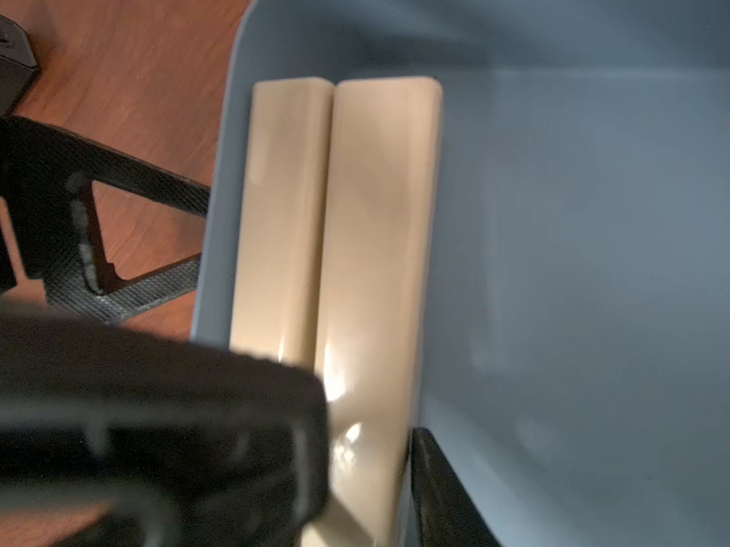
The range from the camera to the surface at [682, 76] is 3.2 in.
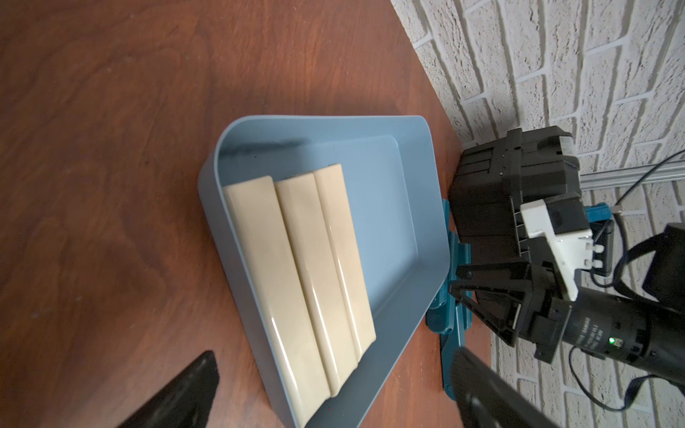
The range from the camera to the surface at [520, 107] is 20.0 in.
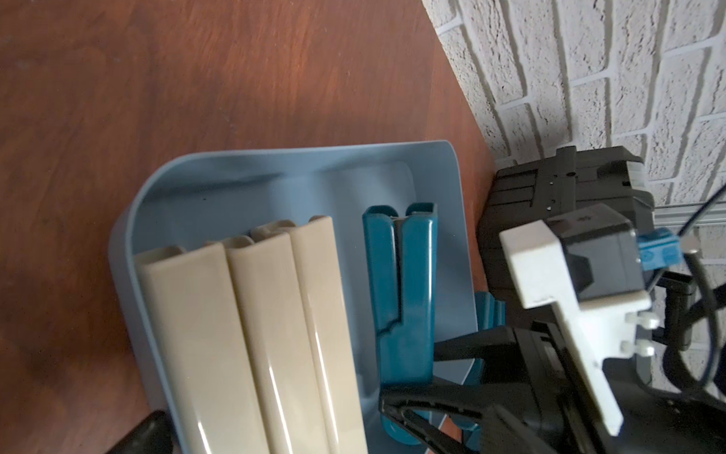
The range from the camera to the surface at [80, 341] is 3.8 in.
